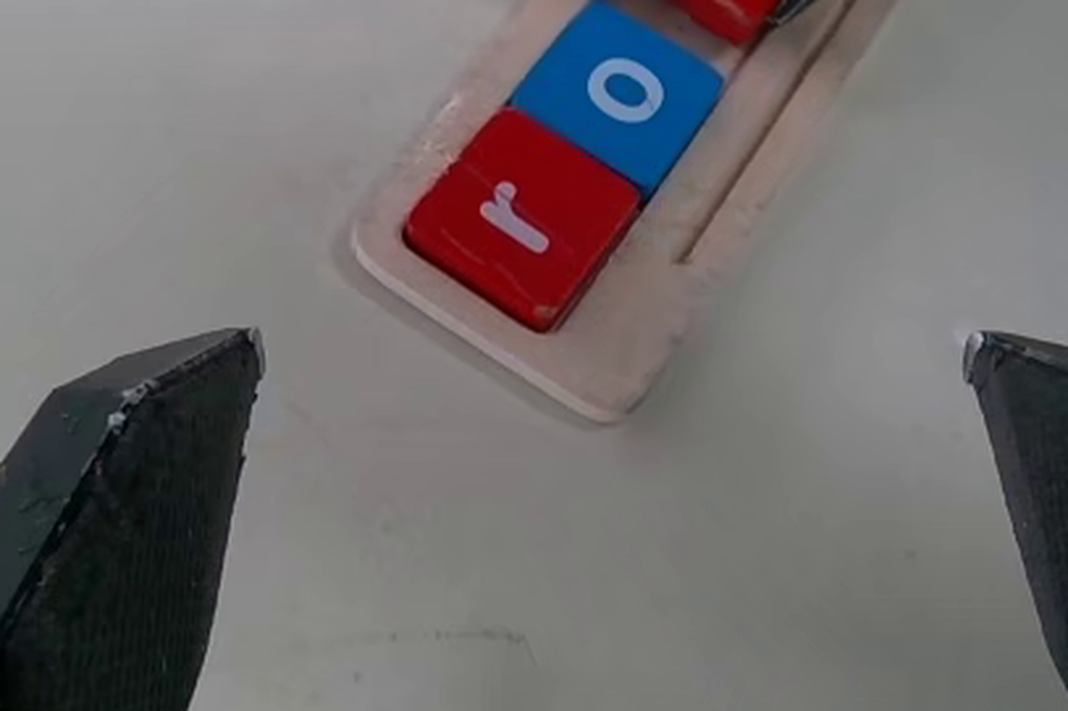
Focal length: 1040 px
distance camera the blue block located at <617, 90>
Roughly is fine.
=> Approximately 19cm
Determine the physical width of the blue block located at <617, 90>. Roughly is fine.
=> Approximately 3cm
